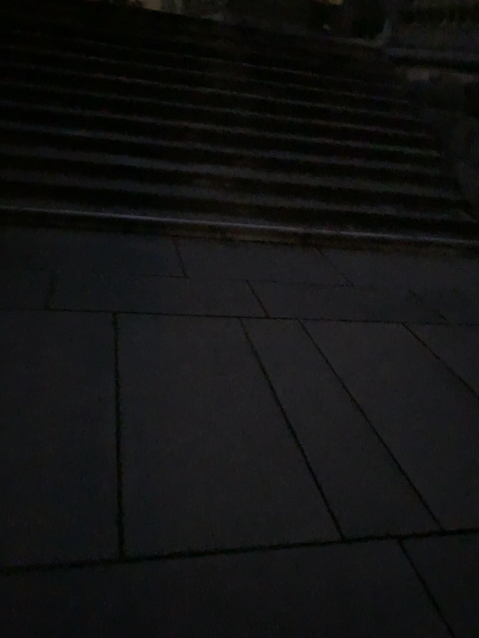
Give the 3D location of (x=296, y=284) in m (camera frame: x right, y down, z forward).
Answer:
(0.44, -0.21, 4.02)

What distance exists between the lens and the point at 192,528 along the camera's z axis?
176cm

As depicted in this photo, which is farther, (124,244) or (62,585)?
(124,244)

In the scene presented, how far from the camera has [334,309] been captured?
12.1ft

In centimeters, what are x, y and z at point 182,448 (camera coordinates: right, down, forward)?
(-23, 55, 212)

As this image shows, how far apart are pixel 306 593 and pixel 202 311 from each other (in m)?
1.96

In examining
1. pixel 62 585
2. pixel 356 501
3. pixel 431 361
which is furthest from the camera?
pixel 431 361

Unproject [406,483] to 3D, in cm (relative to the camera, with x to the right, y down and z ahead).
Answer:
(68, 69, 213)

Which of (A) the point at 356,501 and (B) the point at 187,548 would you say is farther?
(A) the point at 356,501

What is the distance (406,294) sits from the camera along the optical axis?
13.7 ft

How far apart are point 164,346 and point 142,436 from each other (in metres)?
0.76

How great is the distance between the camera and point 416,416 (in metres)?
2.60

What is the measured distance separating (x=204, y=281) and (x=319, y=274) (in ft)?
3.47

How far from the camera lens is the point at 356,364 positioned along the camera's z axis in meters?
3.01

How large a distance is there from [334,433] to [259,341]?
0.85 metres

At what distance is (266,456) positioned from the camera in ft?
7.09

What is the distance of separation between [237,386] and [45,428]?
92 centimetres

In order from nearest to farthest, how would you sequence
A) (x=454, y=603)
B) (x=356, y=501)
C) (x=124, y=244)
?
1. (x=454, y=603)
2. (x=356, y=501)
3. (x=124, y=244)

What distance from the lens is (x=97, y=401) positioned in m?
2.31

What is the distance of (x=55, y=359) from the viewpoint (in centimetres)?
256

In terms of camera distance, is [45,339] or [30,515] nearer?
[30,515]

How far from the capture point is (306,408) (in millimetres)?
2521

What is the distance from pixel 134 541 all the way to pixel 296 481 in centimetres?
67
